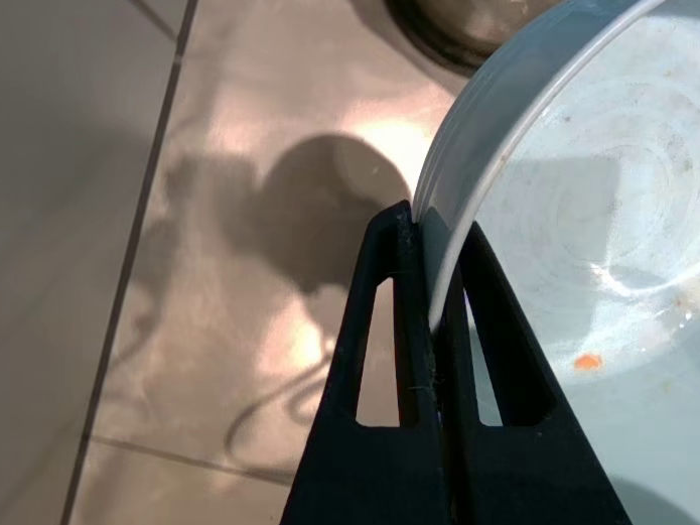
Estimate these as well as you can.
Q1. Distance from camera: which is greater, point (587, 205) or point (321, 167)?
A1. Point (321, 167)

Q2. Measure the straight-line distance from point (601, 133) to point (238, 258). (Unit: mm) Roughly is fine. Say it as you would aloud.
A2. Four hundred eighty millimetres

Q3. Range to point (368, 154) (mm)? Roughly is fine. Say it as you would aloud.
A3. Six hundred three millimetres

Q4. Camera-to-point (238, 258) range (mm)? Roughly is fine. Say it as you would aloud.
A4. Six hundred seven millimetres

Q5. From where this photo was taken, how far away is point (601, 133) (mm)? Roughly is fine. Say it as you would aloud.
A5. One hundred fifty-six millimetres

Q6. please estimate depth for point (151, 108)
(Unit: mm) Roughly is fine. Say it as you would aloud.
A6. Four hundred sixty-three millimetres

Q7. camera to point (190, 167) distance pls
(Unit: mm) Roughly is fine. Say it as you would aloud.
A7. Five hundred ninety-four millimetres

